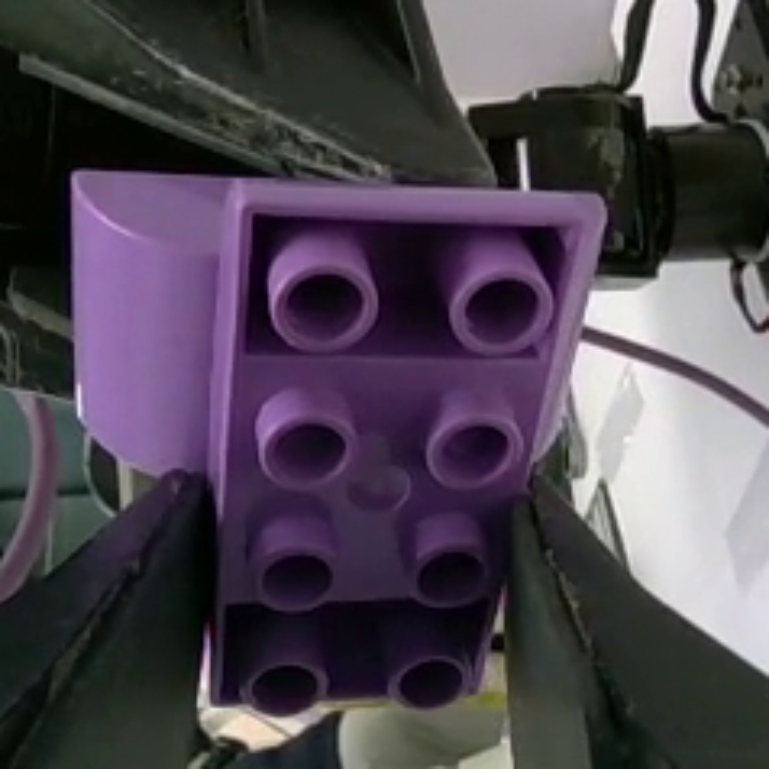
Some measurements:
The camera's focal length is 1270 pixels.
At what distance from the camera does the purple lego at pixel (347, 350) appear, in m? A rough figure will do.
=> 0.12 m.
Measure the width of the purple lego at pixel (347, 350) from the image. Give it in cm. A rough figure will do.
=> roughly 5 cm
